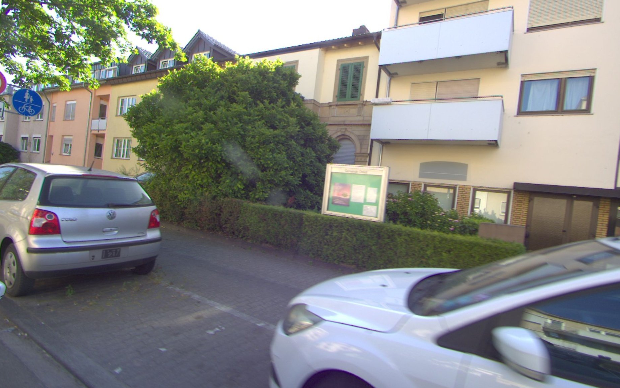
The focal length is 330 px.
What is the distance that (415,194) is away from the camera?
1051 cm

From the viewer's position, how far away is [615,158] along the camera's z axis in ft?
31.8

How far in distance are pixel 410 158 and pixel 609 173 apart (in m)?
6.02

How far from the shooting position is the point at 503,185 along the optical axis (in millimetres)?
11239

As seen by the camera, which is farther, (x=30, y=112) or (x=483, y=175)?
(x=483, y=175)

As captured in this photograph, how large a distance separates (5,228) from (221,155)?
14.2 feet

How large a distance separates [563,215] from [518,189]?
1719 mm

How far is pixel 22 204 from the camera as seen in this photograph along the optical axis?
3.65 m

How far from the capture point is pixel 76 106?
2896cm

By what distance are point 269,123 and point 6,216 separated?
5.75 meters

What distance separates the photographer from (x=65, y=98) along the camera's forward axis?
3016cm

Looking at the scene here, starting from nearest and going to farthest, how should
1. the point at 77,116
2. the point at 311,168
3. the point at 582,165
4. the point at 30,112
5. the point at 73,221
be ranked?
the point at 73,221
the point at 30,112
the point at 311,168
the point at 582,165
the point at 77,116

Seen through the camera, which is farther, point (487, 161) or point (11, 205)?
point (487, 161)

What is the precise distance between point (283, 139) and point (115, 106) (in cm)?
2260

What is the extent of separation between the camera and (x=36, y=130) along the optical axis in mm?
33729

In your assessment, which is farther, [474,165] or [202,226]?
[474,165]

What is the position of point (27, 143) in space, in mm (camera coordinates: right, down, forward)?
(-29059, -4970, 34517)

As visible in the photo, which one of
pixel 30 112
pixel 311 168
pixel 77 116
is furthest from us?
pixel 77 116

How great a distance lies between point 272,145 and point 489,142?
24.5 feet

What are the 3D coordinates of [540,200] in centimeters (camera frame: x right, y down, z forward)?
(754, 19, 1066)

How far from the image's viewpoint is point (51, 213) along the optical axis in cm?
361

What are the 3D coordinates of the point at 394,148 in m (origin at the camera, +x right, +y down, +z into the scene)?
(3.44, -1.79, 13.44)

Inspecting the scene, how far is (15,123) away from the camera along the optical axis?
3620 centimetres
